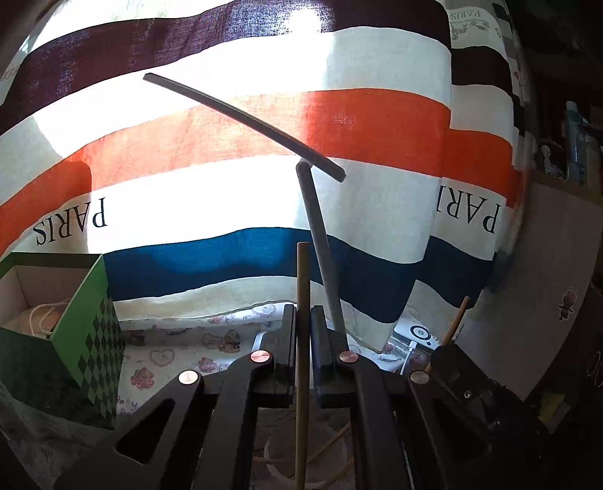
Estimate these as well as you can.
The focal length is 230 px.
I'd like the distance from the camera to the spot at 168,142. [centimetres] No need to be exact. about 19 cm
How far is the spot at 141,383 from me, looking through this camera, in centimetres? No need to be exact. about 19 cm
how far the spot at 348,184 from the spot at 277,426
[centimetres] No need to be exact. about 29 cm
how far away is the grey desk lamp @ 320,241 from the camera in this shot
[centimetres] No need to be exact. about 20 cm
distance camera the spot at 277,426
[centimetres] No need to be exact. about 23 cm
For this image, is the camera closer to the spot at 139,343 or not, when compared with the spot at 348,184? no
